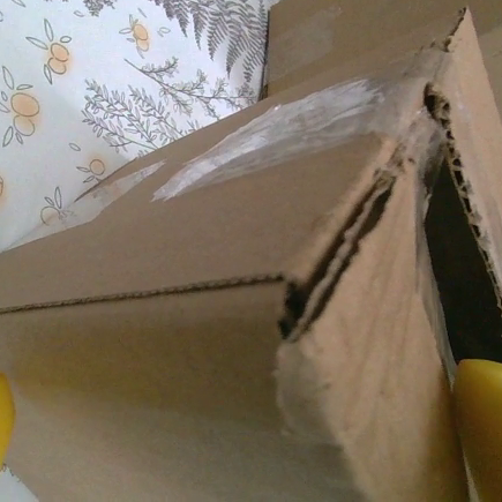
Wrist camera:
Which way, up or down in the wrist camera picture, should the jaws move so they point straight at the box near (229, 339)?
Answer: Up
